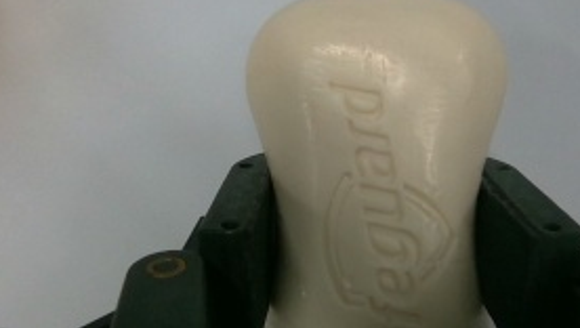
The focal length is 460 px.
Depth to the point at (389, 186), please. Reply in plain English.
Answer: It's roughly 7.8 cm from the lens.
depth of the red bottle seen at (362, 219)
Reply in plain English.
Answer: I'd need a view that shows the red bottle, and this one doesn't.
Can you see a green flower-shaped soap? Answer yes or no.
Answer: No.
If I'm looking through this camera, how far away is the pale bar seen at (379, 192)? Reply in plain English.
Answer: Roughly 7.8 cm.
